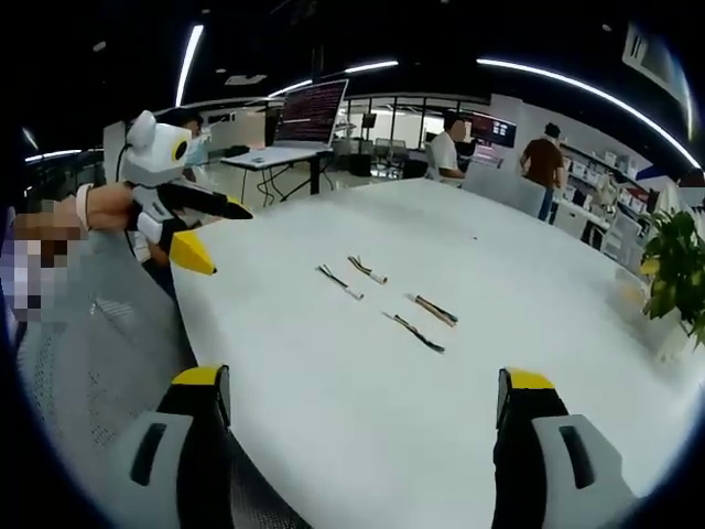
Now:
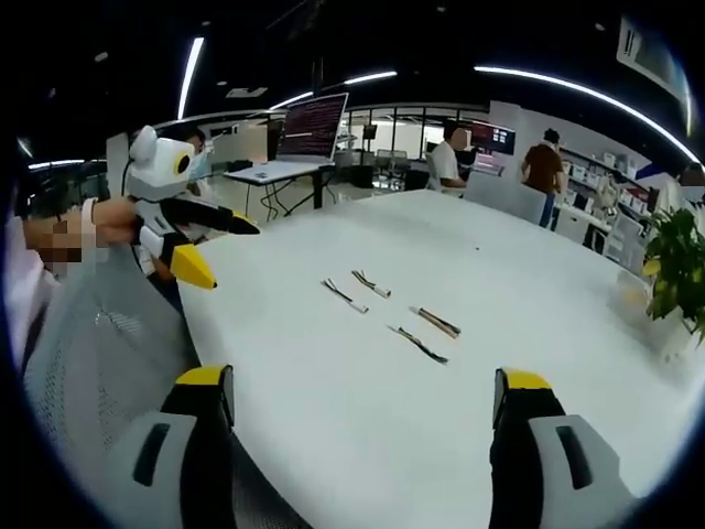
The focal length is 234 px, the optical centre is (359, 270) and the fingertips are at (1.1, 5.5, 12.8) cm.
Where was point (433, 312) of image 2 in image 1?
[430, 300]
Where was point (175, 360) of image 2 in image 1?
[168, 348]
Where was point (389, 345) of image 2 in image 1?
[385, 333]
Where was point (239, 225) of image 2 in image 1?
[234, 210]
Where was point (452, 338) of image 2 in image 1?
[449, 327]
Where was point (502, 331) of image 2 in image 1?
[500, 322]
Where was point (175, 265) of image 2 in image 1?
[174, 251]
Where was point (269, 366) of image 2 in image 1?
[264, 353]
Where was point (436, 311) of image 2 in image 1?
[433, 299]
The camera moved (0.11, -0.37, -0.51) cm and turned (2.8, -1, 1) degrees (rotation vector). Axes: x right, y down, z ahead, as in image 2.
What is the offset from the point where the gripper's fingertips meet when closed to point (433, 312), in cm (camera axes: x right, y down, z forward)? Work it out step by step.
Match in image 1: (430, 300)
Lens distortion: small
Without the rotation = (430, 300) rotated by (-2.8, 1, -1) degrees = (436, 311)
Parallax in x = 436 − 433 = 3 px, too small to triangulate
Depth ≈ 33.2 cm
Right of the camera ≈ 11.1 cm
Down from the camera ≈ 6.4 cm
Offset = (right, down, depth) − fingertips = (11.1, 6.4, 33.2) − (1.1, 5.5, 12.8) = (10.0, 0.9, 20.4) cm
Between the fingers? no
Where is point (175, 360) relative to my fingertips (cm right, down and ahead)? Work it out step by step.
Match in image 1: (168, 348)
Lens distortion: too large to triangulate
Depth ≈ 20.3 cm
Right of the camera ≈ -22.4 cm
Down from the camera ≈ 11.1 cm
Offset = (right, down, depth) − fingertips = (-22.4, 11.1, 20.3) − (1.1, 5.5, 12.8) = (-23.5, 5.6, 7.5) cm
Between the fingers? no
